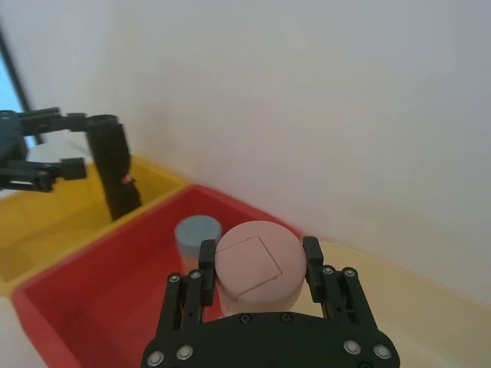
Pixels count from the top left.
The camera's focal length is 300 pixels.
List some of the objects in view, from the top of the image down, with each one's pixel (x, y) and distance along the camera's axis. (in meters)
- yellow plastic bin: [38, 230]; 0.450 m
- red plastic bin: [100, 307]; 0.342 m

